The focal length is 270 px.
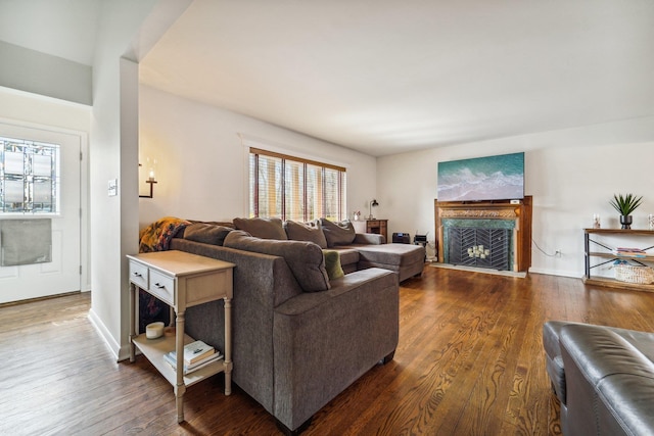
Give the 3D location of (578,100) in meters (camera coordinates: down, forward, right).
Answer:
(-1.44, 3.28, 3.09)

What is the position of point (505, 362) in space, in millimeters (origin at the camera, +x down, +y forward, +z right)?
(1006, 1854, 1237)

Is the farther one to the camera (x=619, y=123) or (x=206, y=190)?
(x=619, y=123)

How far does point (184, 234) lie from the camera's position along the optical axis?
2279 mm

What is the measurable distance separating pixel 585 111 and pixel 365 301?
4339mm

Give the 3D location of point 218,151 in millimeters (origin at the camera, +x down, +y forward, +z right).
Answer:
(-880, 3541, -1442)

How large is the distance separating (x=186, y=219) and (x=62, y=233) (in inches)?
65.5

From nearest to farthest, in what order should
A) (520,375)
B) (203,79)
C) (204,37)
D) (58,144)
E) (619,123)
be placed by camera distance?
(520,375) < (204,37) < (203,79) < (58,144) < (619,123)

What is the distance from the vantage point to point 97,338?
7.34ft

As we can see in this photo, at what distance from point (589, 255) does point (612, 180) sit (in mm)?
1230

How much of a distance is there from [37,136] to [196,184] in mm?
1900

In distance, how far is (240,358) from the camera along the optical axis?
1502 millimetres

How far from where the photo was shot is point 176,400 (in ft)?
4.68

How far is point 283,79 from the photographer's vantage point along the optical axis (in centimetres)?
273

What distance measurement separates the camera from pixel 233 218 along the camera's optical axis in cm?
370

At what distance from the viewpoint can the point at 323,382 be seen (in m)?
1.36

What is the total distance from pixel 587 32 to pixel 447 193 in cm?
351

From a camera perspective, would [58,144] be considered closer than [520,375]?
No

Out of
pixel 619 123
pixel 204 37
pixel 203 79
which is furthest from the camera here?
pixel 619 123

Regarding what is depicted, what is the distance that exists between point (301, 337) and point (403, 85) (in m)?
2.74

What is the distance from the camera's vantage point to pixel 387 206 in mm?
6465

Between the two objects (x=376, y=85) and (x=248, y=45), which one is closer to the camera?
(x=248, y=45)

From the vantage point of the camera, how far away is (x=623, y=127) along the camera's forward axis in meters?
4.02
